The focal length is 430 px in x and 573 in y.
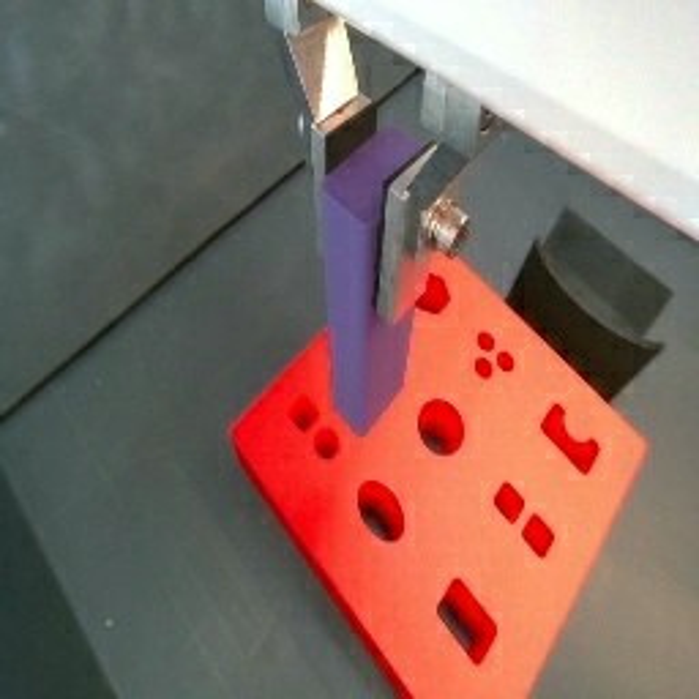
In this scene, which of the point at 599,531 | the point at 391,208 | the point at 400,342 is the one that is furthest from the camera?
the point at 599,531

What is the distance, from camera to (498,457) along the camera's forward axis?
315 millimetres

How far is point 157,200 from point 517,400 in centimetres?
34.6

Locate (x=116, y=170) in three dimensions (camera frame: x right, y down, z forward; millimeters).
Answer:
(-200, -121, 376)

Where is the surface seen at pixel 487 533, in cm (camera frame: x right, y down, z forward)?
(10.0, 9.3, 29.3)

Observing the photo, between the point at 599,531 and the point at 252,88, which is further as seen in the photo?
the point at 252,88

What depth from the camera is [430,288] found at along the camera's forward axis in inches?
15.28

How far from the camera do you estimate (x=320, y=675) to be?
0.296m

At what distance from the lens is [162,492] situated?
0.339 metres

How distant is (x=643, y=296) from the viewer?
414mm

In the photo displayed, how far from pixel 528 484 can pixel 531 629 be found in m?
0.073

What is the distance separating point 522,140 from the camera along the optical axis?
1.758 feet

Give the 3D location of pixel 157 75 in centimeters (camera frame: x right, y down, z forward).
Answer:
(-16.8, -19.0, 38.7)

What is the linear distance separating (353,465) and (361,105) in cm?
20.9

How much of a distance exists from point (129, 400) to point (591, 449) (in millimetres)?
380

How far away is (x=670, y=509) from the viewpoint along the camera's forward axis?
35.7 cm

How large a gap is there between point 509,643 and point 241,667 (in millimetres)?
180

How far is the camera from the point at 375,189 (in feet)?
0.425

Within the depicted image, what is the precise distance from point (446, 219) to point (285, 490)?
0.222 metres

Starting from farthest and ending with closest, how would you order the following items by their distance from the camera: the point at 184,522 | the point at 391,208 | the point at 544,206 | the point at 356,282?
the point at 544,206 → the point at 184,522 → the point at 356,282 → the point at 391,208

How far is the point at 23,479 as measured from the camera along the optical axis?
0.337 metres

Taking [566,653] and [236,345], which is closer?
[566,653]

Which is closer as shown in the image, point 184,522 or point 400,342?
point 400,342
